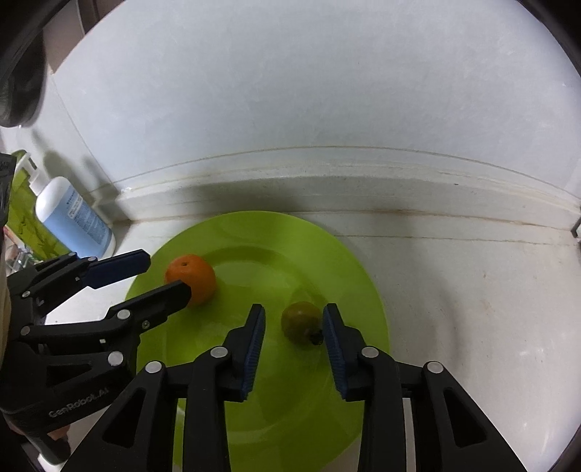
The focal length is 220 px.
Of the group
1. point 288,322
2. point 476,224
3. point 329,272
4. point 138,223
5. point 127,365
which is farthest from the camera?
point 138,223

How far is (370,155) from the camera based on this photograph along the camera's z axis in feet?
0.56

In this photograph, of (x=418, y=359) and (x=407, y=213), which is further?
(x=407, y=213)

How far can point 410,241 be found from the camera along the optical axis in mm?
185

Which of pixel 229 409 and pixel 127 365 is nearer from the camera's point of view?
pixel 127 365

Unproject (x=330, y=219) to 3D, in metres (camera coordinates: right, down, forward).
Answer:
(0.035, -0.029, 0.210)

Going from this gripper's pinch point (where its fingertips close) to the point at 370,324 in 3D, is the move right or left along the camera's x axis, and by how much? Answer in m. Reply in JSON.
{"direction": "right", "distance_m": 0.048}

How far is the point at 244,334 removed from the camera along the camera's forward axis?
90 millimetres

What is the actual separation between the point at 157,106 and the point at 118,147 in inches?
3.24

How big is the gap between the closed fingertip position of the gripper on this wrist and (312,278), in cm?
4.1

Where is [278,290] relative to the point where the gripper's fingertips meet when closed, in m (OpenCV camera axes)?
(-0.012, -0.005, 0.041)

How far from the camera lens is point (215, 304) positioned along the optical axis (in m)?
0.17

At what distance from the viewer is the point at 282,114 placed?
150 millimetres

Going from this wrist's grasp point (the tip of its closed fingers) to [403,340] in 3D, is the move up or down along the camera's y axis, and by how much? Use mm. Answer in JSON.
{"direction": "down", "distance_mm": 30}

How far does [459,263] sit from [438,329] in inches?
2.72

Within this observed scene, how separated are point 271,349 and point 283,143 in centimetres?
16.2

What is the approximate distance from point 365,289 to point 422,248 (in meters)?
0.08

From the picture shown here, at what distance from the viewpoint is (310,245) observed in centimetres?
17.4

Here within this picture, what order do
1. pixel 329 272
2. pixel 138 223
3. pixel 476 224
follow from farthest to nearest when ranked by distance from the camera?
pixel 138 223 > pixel 476 224 > pixel 329 272

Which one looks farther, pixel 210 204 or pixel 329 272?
pixel 210 204

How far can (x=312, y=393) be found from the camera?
0.12 metres

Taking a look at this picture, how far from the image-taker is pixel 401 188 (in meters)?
0.18

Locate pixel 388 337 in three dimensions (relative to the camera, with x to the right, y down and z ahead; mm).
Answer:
(60, 55, 124)

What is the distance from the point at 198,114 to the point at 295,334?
0.18m

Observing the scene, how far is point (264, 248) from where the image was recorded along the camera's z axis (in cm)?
18.5

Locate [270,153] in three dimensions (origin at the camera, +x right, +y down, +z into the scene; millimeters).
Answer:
(-20, -84, 181)

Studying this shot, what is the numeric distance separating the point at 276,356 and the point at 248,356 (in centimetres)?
7.4
